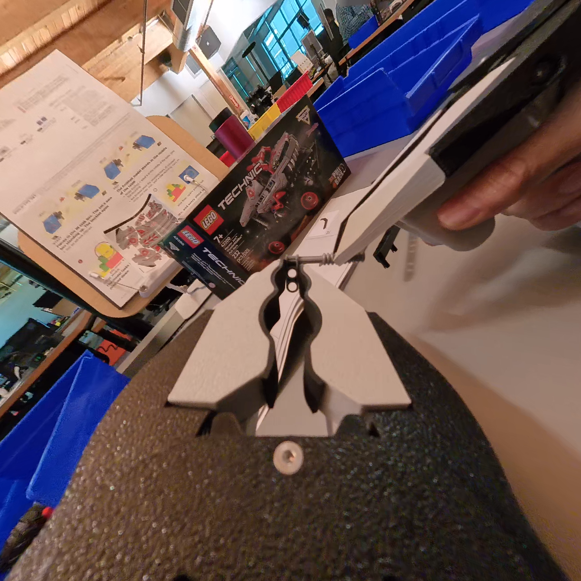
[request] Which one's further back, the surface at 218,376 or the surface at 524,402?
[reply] the surface at 524,402
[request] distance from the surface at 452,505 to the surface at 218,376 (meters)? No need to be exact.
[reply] Close to 0.06 m.
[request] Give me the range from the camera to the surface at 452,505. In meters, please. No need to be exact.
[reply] 0.04 m from the camera.
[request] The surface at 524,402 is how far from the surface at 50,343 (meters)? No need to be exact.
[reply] roughly 2.01 m
